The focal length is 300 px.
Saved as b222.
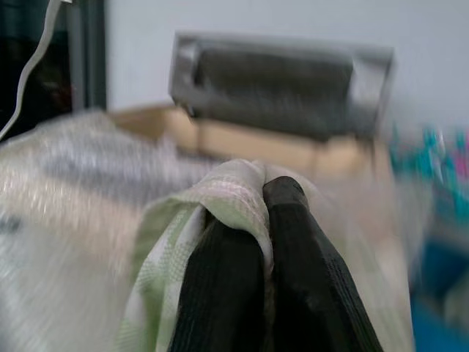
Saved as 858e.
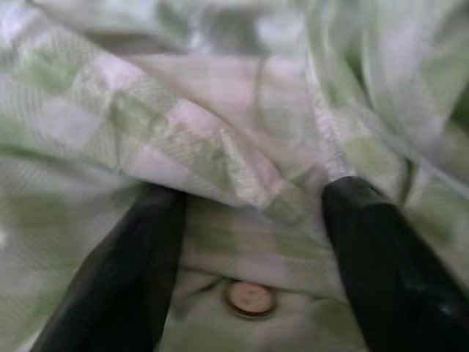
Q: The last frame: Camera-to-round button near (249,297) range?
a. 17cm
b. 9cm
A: b
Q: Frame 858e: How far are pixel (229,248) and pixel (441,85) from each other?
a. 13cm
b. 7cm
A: b
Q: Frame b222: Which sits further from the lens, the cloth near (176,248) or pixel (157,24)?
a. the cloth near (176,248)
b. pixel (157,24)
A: b
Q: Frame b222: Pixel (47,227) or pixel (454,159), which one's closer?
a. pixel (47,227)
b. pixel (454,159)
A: a
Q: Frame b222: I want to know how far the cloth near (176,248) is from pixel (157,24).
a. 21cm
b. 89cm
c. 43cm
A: b
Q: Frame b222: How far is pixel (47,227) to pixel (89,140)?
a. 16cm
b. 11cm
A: b
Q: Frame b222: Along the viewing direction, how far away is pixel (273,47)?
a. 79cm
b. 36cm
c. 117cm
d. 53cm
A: d
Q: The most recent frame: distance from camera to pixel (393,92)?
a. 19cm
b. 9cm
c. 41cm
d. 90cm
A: b
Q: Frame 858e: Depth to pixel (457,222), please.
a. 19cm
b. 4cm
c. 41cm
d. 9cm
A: d
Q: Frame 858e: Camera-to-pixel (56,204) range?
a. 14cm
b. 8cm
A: b
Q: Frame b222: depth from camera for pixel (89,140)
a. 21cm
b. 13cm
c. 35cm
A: c
